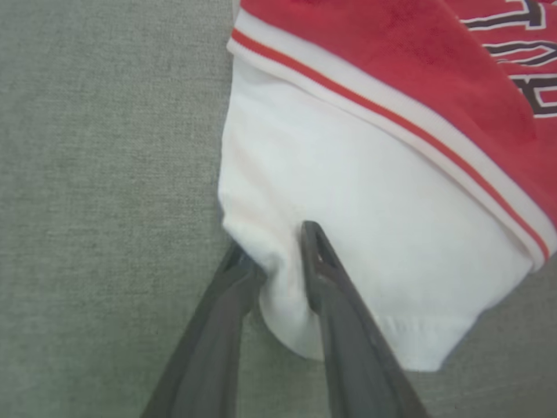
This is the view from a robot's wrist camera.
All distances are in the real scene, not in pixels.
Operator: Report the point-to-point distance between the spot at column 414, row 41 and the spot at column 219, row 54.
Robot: 0.085 meters
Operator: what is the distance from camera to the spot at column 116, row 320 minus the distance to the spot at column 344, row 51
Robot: -0.043 meters
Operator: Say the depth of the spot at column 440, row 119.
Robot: 0.120 meters
